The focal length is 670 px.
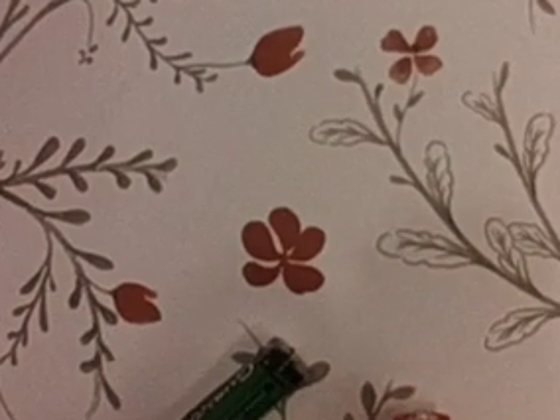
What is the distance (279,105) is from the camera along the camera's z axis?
129 millimetres

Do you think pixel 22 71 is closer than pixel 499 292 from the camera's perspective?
No

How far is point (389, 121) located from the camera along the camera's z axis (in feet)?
0.411

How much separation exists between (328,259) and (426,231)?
19mm

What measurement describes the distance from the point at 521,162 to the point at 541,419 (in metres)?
0.049

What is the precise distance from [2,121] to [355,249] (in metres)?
0.081

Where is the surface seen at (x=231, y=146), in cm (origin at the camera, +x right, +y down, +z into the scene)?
(-0.9, -1.2, 13.0)

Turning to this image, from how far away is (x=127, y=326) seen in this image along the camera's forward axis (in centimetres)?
13.1

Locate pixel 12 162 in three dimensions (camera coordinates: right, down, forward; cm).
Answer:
(-5.8, -0.9, 13.8)

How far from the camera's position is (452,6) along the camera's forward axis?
125mm

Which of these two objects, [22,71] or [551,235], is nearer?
[551,235]

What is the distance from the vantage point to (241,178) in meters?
0.129

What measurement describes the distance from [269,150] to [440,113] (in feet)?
0.110

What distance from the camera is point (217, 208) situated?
13.0 cm

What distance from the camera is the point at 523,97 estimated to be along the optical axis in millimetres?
121

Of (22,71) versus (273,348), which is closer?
(273,348)

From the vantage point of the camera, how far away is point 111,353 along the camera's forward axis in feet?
0.430

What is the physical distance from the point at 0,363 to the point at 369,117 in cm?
9.3

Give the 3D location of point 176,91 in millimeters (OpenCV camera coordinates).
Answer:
(-21, -23, 133)

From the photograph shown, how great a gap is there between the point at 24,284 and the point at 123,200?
0.029m

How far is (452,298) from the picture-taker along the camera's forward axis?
12.1cm
